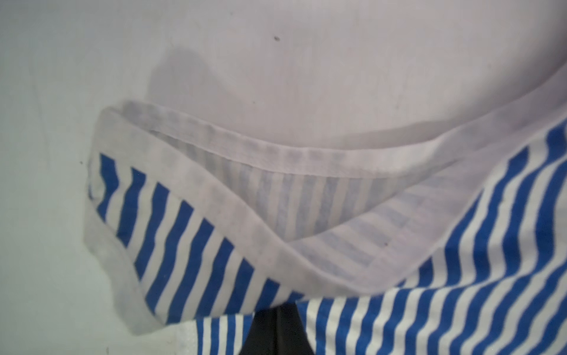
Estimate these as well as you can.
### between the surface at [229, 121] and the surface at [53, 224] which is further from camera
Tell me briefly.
The surface at [53, 224], by depth.

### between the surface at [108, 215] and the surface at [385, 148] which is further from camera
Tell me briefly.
The surface at [108, 215], by depth.

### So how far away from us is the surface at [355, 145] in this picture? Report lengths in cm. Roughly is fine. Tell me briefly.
Approximately 8cm.

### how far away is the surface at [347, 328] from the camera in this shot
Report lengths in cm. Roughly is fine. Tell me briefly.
It's about 10cm away.

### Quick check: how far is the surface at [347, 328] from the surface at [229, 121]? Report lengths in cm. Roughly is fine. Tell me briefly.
Somewhere around 11cm.

